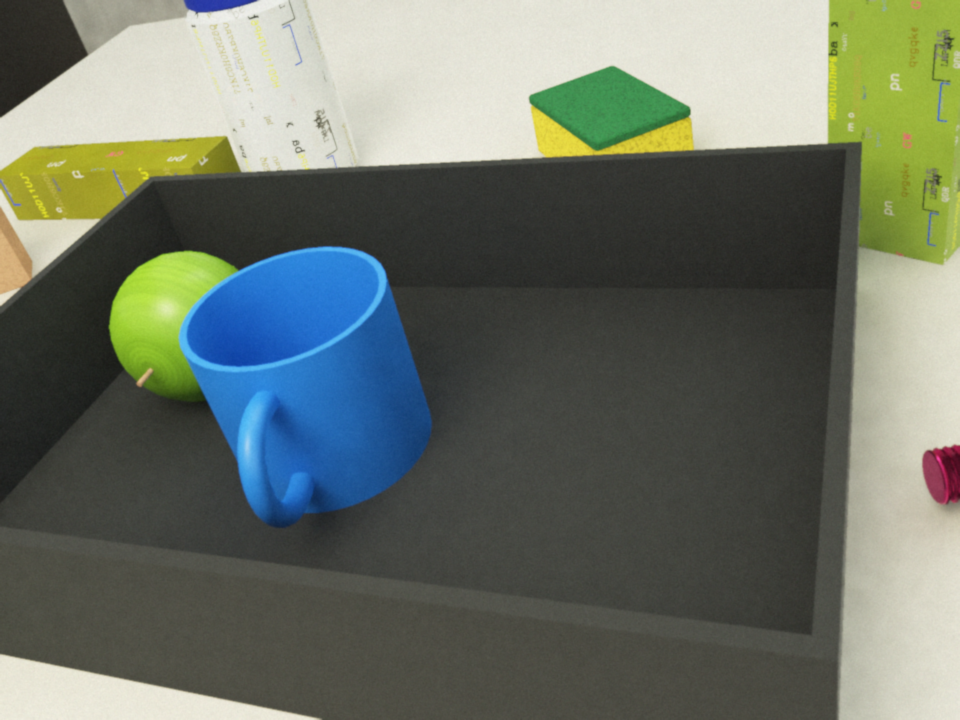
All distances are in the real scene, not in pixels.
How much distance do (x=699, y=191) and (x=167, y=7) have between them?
281.7 cm

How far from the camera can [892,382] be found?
39.1 cm

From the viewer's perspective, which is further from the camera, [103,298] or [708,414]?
[103,298]

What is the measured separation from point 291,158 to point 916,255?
0.388m

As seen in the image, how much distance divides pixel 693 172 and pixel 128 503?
0.297 metres

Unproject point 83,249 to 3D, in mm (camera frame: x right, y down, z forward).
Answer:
(-206, -57, 492)

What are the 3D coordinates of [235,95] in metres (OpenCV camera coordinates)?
(-0.157, -0.170, 0.608)

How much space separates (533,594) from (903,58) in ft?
0.900

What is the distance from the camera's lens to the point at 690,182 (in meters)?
0.433

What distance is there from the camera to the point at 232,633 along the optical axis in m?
0.302

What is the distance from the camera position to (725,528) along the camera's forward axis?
1.133 feet

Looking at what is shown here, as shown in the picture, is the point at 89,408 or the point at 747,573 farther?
the point at 89,408

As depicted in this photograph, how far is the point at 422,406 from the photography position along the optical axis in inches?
16.32

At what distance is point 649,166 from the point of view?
0.435m

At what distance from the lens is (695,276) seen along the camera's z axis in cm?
46.4

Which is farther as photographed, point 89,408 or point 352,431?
point 89,408

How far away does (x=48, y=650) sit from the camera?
1.173 feet
